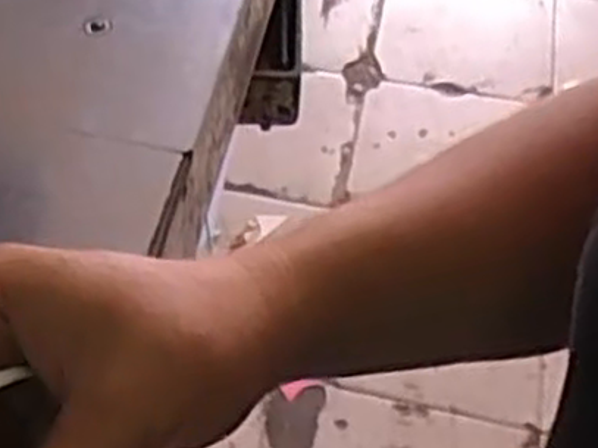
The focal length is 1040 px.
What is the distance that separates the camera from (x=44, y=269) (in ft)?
1.014

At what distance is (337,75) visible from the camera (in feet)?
5.534

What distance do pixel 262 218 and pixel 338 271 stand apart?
46.60 inches

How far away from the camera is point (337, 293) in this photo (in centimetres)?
35.3

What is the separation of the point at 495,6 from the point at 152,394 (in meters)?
1.575

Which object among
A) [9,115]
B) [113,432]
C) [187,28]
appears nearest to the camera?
[113,432]

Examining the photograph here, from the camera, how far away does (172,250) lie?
0.526 meters

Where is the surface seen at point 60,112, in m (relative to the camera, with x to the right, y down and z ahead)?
(-0.127, -0.059, 0.544)

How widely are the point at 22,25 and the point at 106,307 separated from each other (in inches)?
13.06

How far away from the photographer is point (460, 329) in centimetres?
39.2

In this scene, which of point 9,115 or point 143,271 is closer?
point 143,271

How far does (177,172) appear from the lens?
0.532 m

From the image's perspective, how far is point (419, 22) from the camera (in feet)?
5.740

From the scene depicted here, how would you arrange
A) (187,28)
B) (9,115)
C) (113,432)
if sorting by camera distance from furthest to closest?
(187,28) > (9,115) > (113,432)

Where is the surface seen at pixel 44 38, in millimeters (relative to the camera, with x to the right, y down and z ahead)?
(-146, -106, 580)

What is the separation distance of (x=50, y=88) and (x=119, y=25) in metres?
0.064

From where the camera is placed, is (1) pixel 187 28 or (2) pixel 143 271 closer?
(2) pixel 143 271

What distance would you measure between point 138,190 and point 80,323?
0.763 ft

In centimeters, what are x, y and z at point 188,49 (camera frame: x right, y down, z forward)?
(-6.3, -10.0, 58.6)

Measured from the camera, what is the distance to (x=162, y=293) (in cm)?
31.6

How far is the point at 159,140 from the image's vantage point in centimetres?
54.4

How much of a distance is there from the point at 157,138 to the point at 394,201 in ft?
0.647
